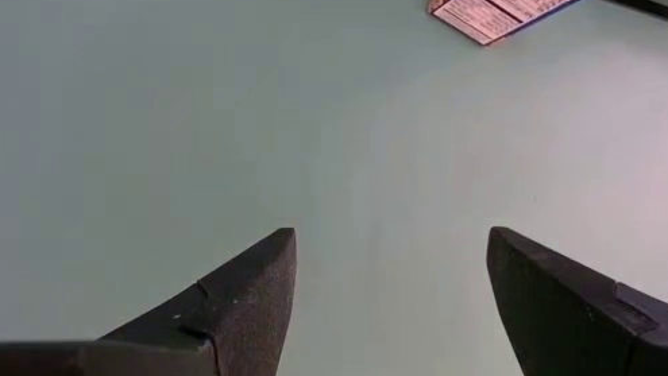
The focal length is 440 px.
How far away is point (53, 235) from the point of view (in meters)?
0.173

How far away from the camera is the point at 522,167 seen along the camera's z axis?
254 mm

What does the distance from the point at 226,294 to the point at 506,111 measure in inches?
8.85

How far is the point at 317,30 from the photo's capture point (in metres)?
0.214

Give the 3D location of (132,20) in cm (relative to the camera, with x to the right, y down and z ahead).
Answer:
(-8.3, -7.0, 18.7)

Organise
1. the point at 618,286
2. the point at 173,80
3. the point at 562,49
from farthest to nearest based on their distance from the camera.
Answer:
the point at 562,49 > the point at 173,80 > the point at 618,286

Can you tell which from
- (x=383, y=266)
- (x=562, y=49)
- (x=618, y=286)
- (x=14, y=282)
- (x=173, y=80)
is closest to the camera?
(x=618, y=286)

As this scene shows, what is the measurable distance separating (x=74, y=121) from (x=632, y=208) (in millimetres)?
326

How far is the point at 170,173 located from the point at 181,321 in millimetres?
134

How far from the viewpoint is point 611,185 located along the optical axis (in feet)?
0.918

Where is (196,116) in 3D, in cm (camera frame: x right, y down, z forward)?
(-5.9, -3.1, 19.3)

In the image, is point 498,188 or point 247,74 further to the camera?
point 498,188

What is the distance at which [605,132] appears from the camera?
0.281m

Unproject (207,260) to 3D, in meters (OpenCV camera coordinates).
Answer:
(-0.053, 0.031, 0.191)

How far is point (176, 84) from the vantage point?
191 millimetres

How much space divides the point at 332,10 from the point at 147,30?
86 millimetres

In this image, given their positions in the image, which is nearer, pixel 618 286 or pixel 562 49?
pixel 618 286

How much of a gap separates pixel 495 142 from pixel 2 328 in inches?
9.50

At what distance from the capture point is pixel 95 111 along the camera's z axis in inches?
7.10

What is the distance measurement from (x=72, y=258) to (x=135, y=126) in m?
0.057

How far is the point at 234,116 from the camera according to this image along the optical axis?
0.651ft

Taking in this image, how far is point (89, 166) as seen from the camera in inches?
7.03

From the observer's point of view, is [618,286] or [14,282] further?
[14,282]
